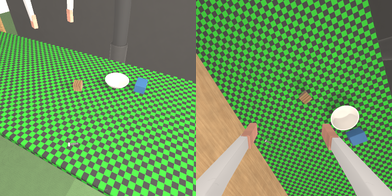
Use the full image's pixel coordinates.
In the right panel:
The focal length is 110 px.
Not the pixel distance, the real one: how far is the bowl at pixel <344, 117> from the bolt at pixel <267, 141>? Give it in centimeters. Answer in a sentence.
The 3D distance between the bowl at pixel <344, 117> and the bolt at pixel <267, 141> comes to 29 centimeters.
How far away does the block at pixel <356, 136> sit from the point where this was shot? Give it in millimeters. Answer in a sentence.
The camera sees the block at pixel <356, 136> at a depth of 380 millimeters.
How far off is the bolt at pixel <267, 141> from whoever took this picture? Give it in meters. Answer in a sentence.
In camera coordinates, the bolt at pixel <267, 141> has a depth of 0.41 meters.
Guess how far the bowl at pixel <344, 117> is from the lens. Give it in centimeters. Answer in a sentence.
Measured from the camera, the bowl at pixel <344, 117> is 39 centimeters away.
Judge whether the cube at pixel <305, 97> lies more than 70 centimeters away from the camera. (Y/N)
N.
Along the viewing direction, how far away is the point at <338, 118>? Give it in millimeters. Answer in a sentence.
Seen from the camera, the point at <338, 118> lies at a depth of 391 millimeters.
